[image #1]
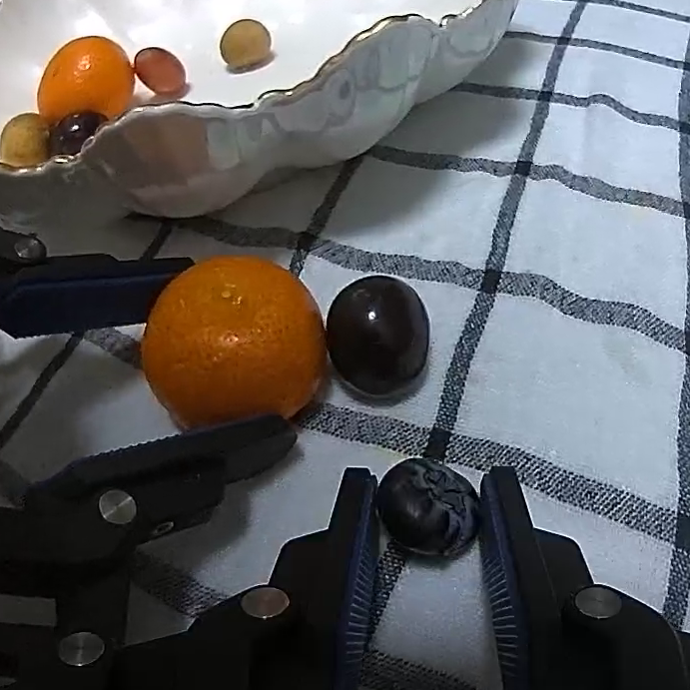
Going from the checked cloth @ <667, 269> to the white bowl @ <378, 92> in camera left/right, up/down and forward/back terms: 8.3 cm to the left, 4.5 cm up and 1.5 cm back.
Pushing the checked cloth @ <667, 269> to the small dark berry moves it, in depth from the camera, closer
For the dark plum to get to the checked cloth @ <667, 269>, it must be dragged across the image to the right.
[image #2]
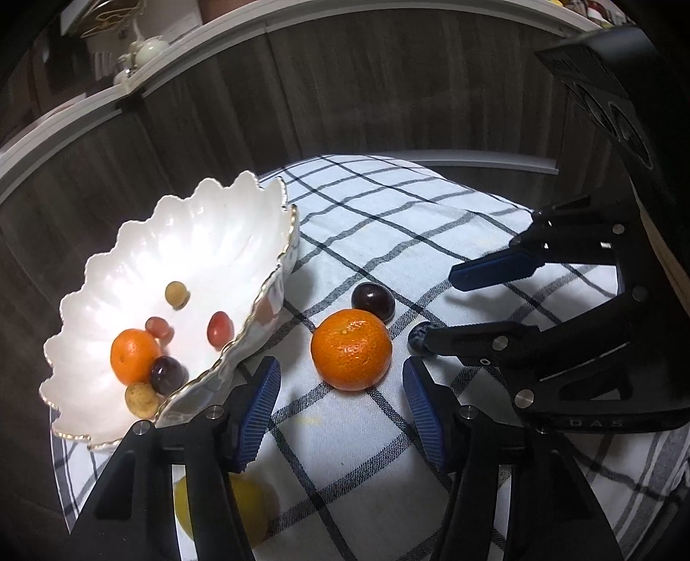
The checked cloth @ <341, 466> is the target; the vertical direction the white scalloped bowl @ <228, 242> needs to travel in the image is down.
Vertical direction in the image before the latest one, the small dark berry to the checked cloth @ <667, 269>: up.
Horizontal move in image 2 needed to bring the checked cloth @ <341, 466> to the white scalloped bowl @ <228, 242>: left.
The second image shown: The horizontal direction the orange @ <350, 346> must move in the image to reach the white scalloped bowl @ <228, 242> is left.
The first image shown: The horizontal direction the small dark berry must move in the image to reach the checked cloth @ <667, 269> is right.
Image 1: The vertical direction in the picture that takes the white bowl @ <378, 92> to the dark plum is down.
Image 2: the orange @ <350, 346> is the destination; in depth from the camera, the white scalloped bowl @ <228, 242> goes closer
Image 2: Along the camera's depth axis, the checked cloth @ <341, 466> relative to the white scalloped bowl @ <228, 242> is closer.
